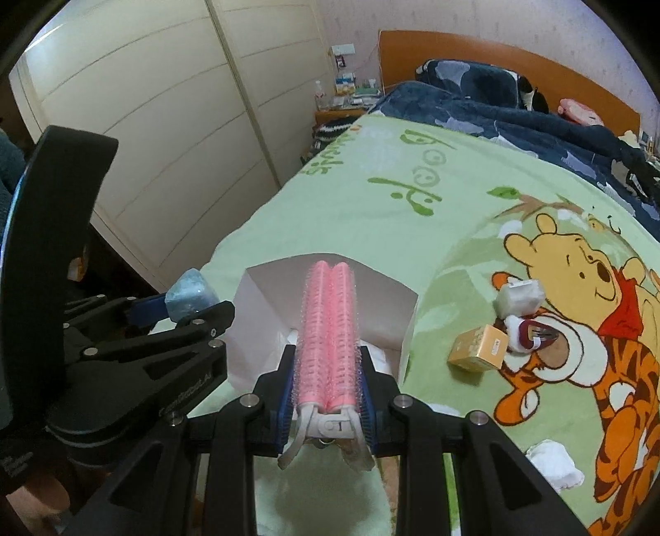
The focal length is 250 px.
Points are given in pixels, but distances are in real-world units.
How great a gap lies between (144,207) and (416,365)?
1028 millimetres

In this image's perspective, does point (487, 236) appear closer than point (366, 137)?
Yes

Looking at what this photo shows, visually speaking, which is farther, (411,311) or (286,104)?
(286,104)

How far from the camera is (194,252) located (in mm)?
1076

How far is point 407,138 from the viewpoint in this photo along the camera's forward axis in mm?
714

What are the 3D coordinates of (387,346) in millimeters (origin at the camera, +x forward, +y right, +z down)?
(355, 91, 90)

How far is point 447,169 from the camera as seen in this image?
0.584 metres

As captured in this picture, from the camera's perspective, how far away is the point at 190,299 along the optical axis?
0.492 ft

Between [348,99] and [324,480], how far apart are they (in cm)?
187.0

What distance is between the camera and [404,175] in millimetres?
592

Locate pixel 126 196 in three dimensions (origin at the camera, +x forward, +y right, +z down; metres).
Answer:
(0.684, -0.734, -0.325)

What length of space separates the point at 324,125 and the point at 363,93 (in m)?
0.493

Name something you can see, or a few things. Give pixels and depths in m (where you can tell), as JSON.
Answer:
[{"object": "pink hair roller clip", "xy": [330, 330], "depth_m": 0.111}, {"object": "dark red clip", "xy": [536, 332], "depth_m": 0.286}, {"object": "orange carton", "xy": [479, 349], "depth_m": 0.259}, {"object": "white packet", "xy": [522, 293], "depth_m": 0.307}, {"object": "white sock", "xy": [555, 464]}]

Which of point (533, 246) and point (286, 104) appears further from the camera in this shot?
point (286, 104)

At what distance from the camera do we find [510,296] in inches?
12.37

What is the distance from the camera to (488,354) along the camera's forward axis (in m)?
0.254

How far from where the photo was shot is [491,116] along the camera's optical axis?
0.797m

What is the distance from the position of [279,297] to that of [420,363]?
22.5 cm
